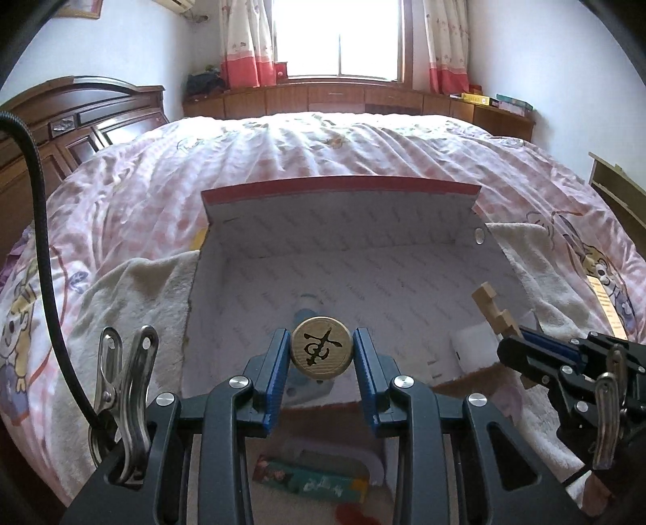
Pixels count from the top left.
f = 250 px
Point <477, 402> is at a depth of 0.062 m.
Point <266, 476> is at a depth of 0.123 m.
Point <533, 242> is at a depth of 0.283 m.
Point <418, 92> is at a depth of 1.823 m.
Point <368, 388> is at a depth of 0.080 m.
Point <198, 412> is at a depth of 0.065 m.
